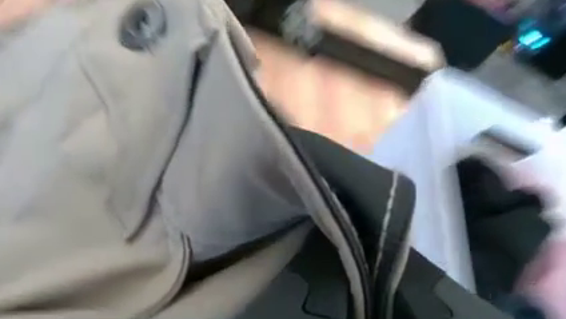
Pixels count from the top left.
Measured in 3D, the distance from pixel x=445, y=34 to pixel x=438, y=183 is 206.1 centimeters.
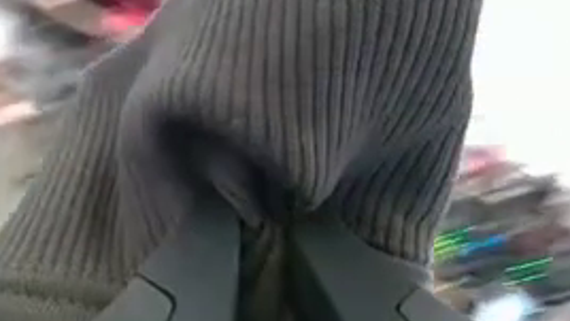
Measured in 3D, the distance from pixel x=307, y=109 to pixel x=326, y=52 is 0.9 centimeters.
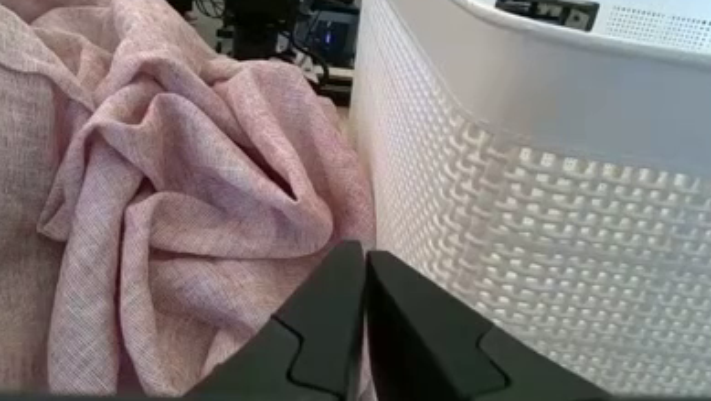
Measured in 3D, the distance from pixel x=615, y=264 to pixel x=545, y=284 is 1.6 centimeters.
